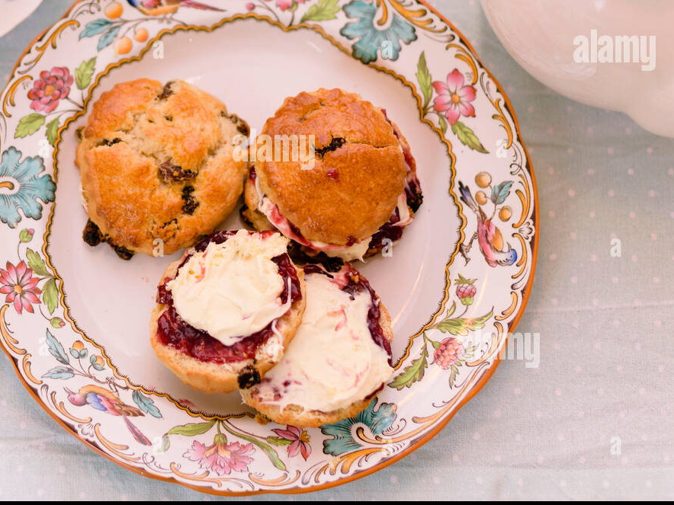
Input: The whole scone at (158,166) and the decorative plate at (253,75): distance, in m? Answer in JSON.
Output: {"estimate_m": 0.068}
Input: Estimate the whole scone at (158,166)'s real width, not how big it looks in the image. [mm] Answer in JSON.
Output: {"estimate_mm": 71}
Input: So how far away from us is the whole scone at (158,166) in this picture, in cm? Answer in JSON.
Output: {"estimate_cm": 42.2}
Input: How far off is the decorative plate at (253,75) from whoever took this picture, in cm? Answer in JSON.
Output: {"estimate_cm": 45.7}
